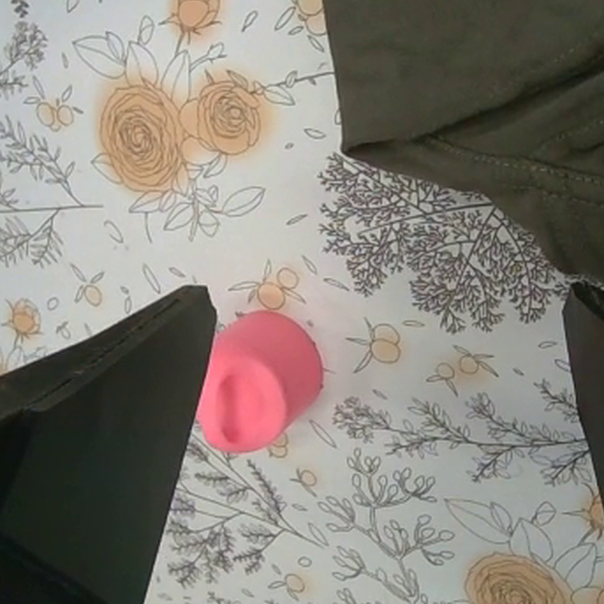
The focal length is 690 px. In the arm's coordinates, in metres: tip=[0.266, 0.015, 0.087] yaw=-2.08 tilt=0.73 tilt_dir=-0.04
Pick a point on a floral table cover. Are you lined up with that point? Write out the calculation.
Floral table cover: at (85, 108)
Going straight down, the gripper lands at: (480, 219)
Offset right in the picture ≈ -0.158 m
Offset up in the picture ≈ 0.029 m
Picture right, in the arm's axes = (cos(yaw), sin(yaw)) = (cos(-2.08), sin(-2.08)) = (-0.487, -0.873)
Picture up, in the arm's axes = (-sin(yaw), cos(yaw)) = (0.873, -0.487)
Move = offset right * picture right + offset up * picture up = -0.158 * (-0.487, -0.873) + 0.029 * (0.873, -0.487) = (0.102, 0.124) m
Goal = tip + move = (0.266, 0.015) + (0.102, 0.124) = (0.368, 0.139) m
Length of the move = sqrt(0.102^2 + 0.124^2) = 0.161 m
Lined up (within 0.02 m)? 0.161 >= 0.02, so no
